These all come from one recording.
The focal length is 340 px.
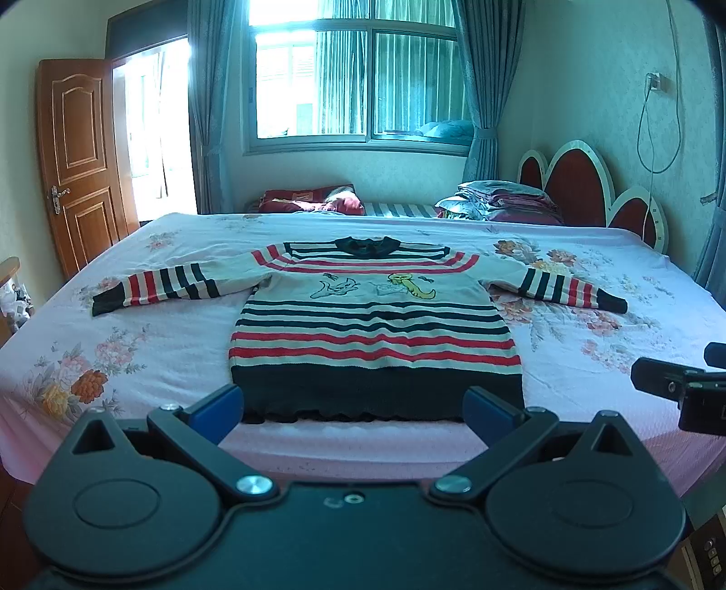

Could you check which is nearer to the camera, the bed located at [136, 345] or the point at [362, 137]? the bed located at [136, 345]
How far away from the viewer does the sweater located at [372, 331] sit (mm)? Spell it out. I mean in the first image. five hundred twenty-one millimetres
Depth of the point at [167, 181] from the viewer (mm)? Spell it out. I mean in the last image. three thousand five hundred seventeen millimetres
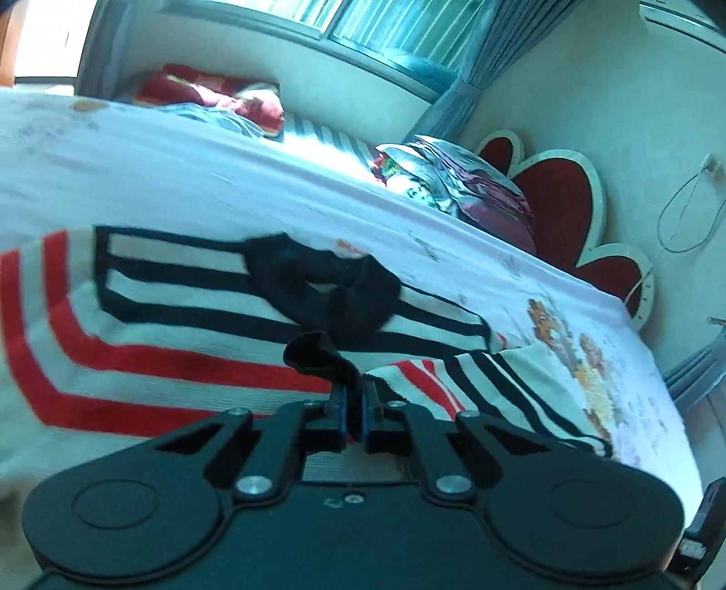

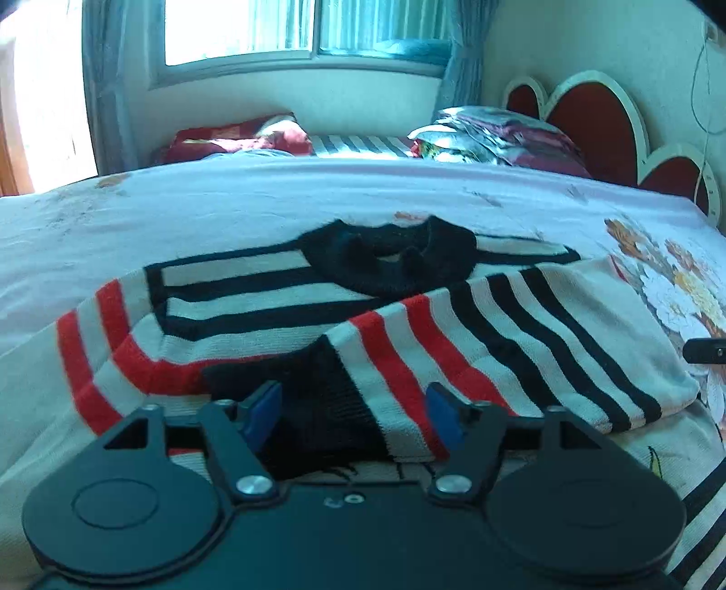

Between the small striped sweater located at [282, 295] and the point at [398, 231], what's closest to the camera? the small striped sweater located at [282, 295]
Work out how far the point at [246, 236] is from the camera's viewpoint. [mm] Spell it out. two hundred ninety-one millimetres
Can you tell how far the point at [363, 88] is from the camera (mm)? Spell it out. one thousand five hundred seventy-nine millimetres
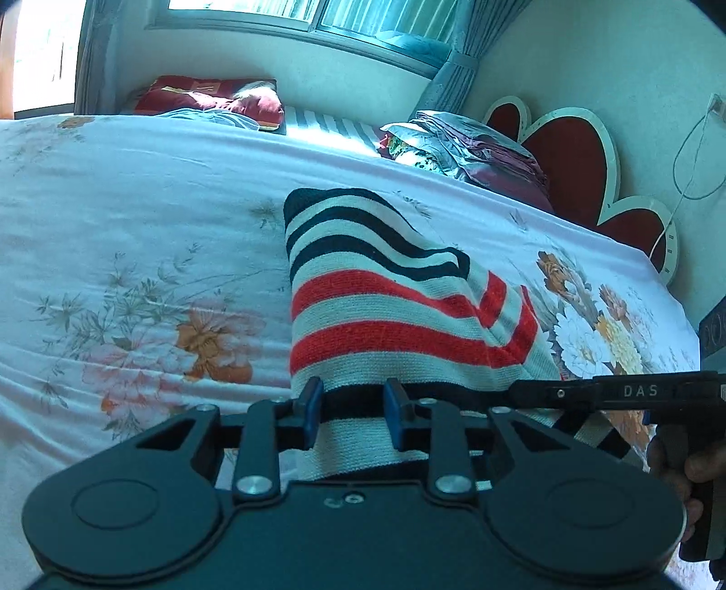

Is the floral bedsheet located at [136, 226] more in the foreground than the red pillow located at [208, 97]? yep
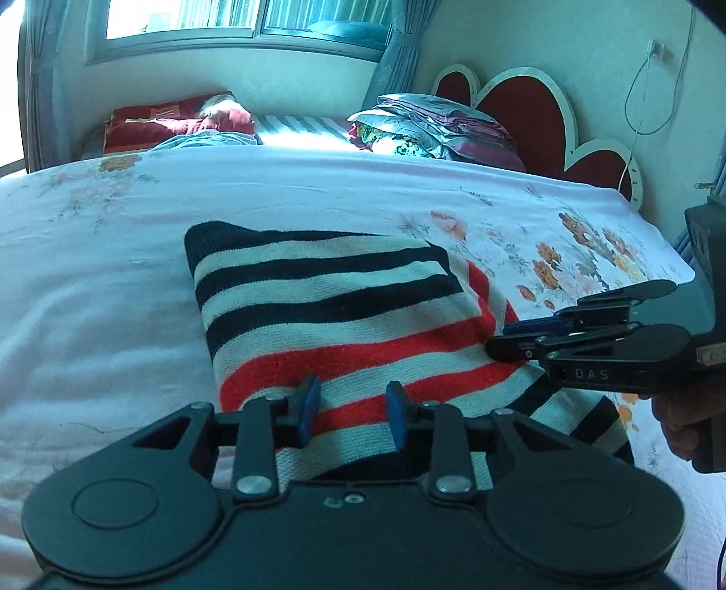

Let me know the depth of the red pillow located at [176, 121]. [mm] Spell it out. one thousand eighty-seven millimetres
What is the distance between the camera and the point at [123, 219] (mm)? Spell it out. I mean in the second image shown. two hundred thirty-three millimetres
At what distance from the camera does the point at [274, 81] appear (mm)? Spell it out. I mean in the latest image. one thousand four hundred eighty-seven millimetres
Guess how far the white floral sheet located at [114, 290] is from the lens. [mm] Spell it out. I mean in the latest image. two hundred seven millimetres
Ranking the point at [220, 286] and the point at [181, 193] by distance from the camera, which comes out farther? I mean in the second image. the point at [181, 193]
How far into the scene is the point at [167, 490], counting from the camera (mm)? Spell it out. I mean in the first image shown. fifty-two millimetres
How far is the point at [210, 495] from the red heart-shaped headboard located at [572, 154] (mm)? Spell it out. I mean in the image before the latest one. one thousand seven hundred twenty-eight millimetres
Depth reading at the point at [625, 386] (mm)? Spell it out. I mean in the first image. three hundred ninety-four millimetres
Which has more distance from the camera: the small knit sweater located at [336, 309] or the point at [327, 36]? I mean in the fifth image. the point at [327, 36]
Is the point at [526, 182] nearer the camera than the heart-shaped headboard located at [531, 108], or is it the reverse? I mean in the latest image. the point at [526, 182]
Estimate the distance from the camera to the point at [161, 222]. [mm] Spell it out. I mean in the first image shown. nine hundred forty-four millimetres
